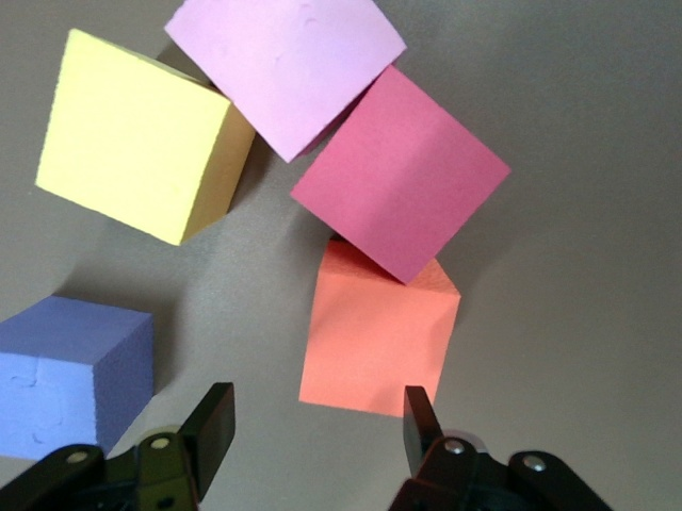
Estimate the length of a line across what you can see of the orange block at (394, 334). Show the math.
Physical span ≈ 5.9 cm
Edges: (310, 319), (448, 344)
Span in pixels = sqrt((448 - 310)^2 + (344 - 319)^2) = 140 px
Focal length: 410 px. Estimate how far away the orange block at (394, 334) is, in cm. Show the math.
Depth = focal length * physical span / span in pixels = 410 * 5.9 / 140 = 17.3 cm
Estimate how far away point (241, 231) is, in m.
0.225
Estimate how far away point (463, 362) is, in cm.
24.4
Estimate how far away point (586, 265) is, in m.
0.224
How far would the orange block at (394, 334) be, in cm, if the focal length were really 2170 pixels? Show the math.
Depth = focal length * physical span / span in pixels = 2170 * 5.9 / 140 = 91.5 cm
